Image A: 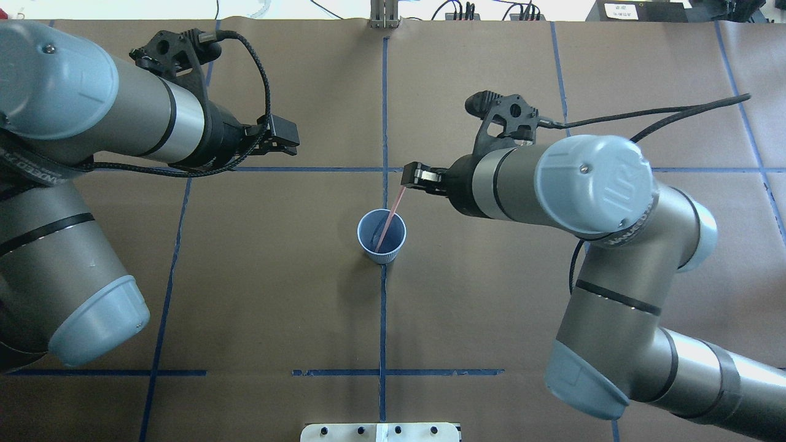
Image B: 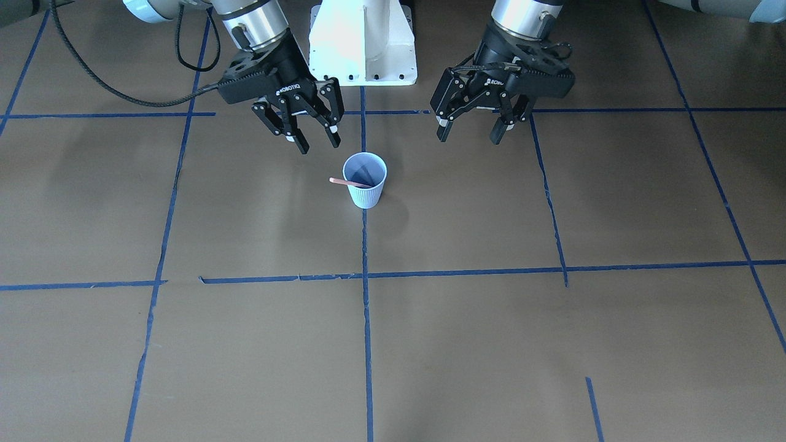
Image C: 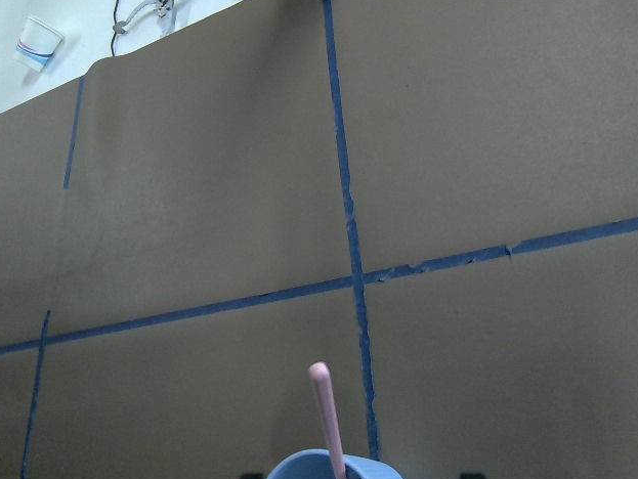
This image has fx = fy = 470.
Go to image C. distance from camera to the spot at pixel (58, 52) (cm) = 98.4
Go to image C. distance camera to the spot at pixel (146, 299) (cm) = 51.7
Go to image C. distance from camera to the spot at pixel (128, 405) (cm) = 48.1
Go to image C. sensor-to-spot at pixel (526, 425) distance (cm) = 33.3
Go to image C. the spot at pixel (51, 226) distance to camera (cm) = 63.0
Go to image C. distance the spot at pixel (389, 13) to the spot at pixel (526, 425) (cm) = 41.7
